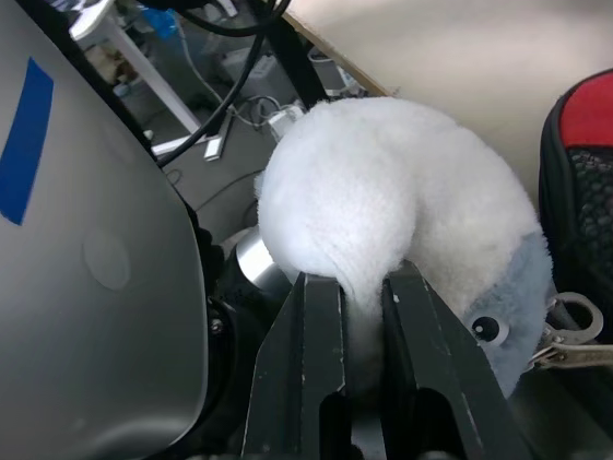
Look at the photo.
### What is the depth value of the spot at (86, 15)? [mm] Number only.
1032

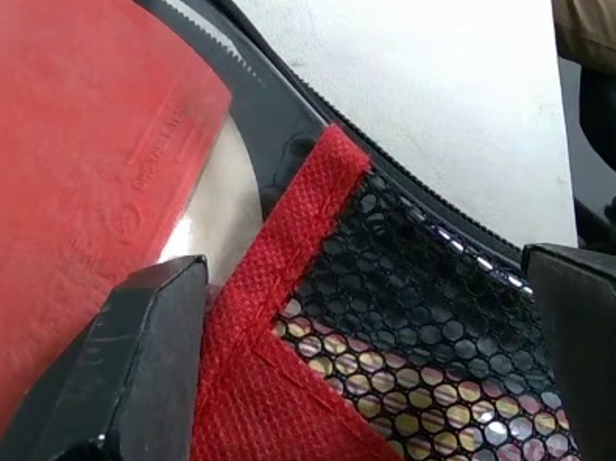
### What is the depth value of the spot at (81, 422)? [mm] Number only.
61

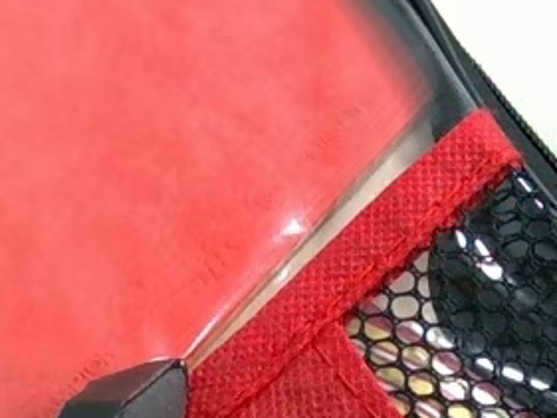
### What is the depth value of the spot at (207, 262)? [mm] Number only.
121

